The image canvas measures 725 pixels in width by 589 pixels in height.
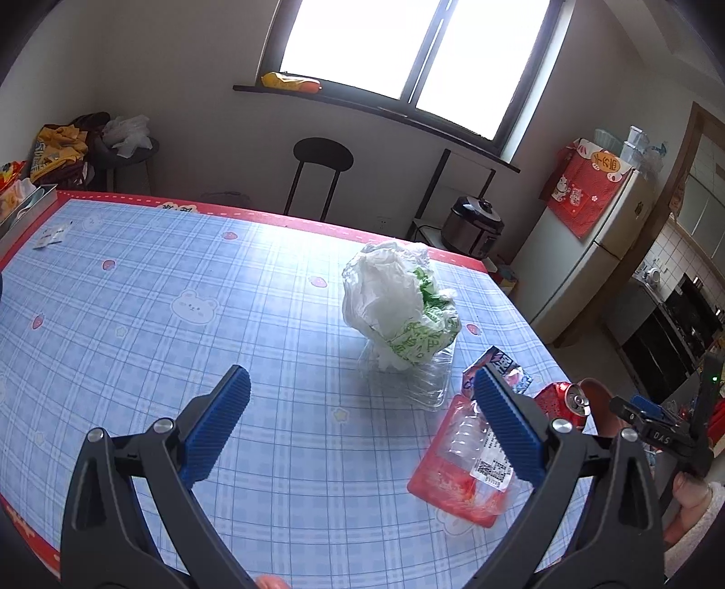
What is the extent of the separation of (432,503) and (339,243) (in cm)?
45.1

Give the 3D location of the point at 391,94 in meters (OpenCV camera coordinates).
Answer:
(0.141, -0.989, 1.147)

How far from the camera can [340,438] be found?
260 millimetres

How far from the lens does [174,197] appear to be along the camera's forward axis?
109.2 centimetres

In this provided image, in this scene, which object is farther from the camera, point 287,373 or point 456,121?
point 456,121

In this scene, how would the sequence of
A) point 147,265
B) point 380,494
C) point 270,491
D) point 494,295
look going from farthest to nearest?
point 494,295
point 147,265
point 380,494
point 270,491

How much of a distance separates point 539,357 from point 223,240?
591 millimetres

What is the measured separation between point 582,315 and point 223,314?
2203 mm

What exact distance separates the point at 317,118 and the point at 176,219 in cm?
87.9

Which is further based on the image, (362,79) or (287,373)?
(362,79)

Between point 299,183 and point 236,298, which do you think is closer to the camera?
point 236,298

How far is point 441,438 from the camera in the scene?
270 millimetres

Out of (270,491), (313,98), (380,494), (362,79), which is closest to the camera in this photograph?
(270,491)

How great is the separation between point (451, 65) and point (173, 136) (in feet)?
4.624

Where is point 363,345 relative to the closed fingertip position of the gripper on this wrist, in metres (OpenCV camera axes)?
(0.000, 0.036, 0.233)

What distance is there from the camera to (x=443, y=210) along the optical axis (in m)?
1.539

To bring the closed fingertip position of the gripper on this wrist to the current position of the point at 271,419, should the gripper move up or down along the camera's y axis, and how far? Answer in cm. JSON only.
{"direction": "down", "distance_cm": 9.7}

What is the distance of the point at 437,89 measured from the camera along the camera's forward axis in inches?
45.61

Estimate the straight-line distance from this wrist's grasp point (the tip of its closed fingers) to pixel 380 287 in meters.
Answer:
0.180

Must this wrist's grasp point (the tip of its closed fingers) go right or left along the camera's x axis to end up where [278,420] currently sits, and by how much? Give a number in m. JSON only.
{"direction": "left", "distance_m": 0.086}

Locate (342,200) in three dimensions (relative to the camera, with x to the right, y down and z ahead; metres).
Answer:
(-0.106, -0.461, 1.376)

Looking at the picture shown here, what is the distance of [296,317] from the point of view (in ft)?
1.192

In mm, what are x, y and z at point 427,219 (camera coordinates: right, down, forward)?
(377, -418, 1563)

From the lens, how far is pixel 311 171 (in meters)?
1.222

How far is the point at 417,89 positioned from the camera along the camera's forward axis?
1118 mm

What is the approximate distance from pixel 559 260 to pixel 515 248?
48.6 cm

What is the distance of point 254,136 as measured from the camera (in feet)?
3.357
